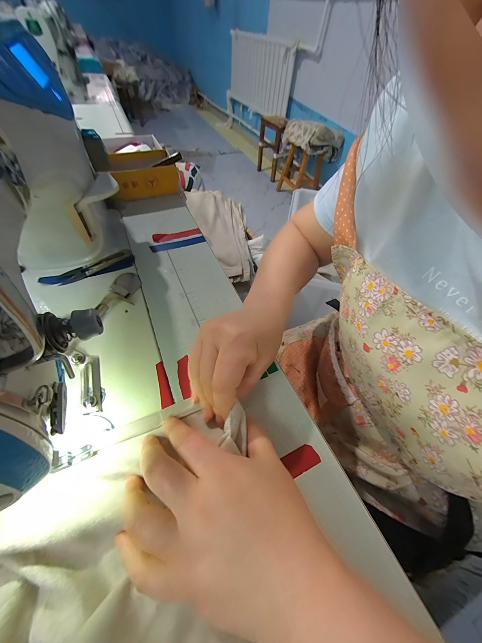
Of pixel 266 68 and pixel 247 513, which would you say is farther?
pixel 266 68

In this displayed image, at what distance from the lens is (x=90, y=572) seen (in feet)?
0.515

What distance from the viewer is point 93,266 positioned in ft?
1.076

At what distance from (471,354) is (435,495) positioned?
0.658 ft

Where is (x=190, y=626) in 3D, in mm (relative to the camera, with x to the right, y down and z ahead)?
(-30, 180, 134)

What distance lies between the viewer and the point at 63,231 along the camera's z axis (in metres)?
0.285

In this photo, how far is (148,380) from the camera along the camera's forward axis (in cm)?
24.4

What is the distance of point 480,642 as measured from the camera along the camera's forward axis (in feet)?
1.198

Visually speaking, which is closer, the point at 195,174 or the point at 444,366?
the point at 444,366

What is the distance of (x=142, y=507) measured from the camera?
0.507 ft

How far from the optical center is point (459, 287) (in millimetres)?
185

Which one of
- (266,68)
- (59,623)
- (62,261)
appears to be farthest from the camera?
(266,68)

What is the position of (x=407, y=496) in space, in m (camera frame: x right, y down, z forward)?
(0.194, 0.203, 0.263)

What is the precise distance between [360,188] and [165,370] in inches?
10.90

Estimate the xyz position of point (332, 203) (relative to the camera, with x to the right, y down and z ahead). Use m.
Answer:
(0.114, -0.148, 0.283)

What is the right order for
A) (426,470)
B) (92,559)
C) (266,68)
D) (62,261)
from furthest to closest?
(266,68), (62,261), (426,470), (92,559)

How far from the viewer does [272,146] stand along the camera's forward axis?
220.2 centimetres

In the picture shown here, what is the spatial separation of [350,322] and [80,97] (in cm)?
138.2

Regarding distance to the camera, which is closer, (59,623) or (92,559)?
(59,623)

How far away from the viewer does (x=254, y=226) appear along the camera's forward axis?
176.8 cm

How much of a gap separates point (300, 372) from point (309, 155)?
1.866 m

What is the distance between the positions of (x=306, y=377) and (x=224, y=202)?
0.679 metres

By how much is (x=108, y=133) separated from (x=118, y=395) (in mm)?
1467
